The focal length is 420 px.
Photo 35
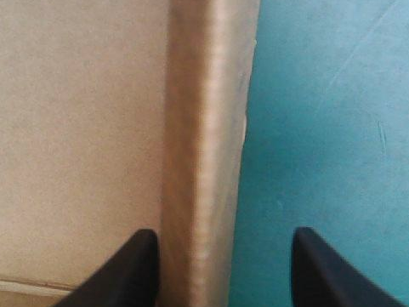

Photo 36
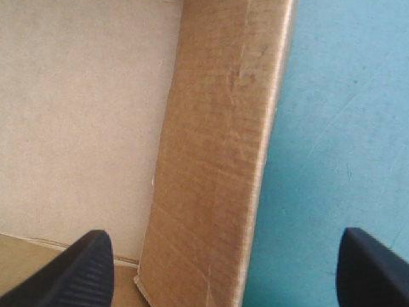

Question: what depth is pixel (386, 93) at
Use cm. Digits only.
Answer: 25.1

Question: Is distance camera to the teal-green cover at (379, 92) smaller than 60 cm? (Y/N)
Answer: Y.

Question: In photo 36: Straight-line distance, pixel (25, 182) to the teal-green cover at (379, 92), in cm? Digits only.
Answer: 23.2

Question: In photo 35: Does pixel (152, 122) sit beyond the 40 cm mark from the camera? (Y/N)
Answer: N.

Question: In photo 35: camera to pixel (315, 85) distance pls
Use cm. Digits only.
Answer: 15.3

